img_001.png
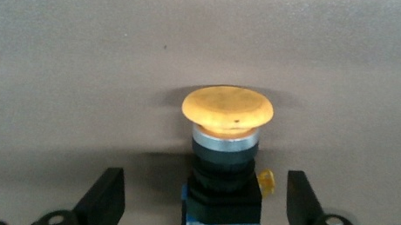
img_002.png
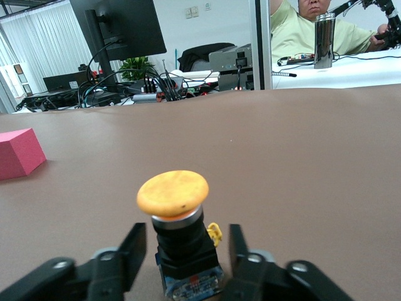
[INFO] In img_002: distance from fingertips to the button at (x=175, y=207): 0.061 m
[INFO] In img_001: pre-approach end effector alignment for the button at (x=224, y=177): 0.009 m to the right and 0.018 m up
